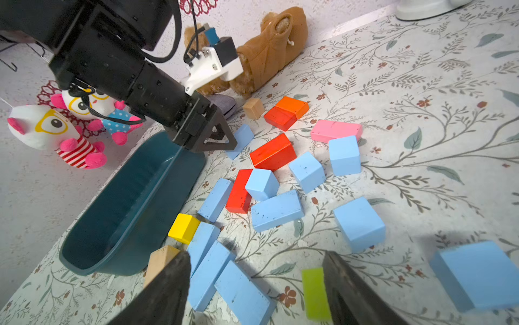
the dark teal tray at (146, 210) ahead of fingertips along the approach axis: 13 centimetres
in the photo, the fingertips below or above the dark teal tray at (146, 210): below
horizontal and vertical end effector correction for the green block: right 4 centimetres / down 6 centimetres
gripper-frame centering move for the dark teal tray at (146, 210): left 16 centimetres / down 9 centimetres
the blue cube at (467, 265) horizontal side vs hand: right
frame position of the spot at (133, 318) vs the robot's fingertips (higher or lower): lower
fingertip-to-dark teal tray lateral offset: left 16 centimetres
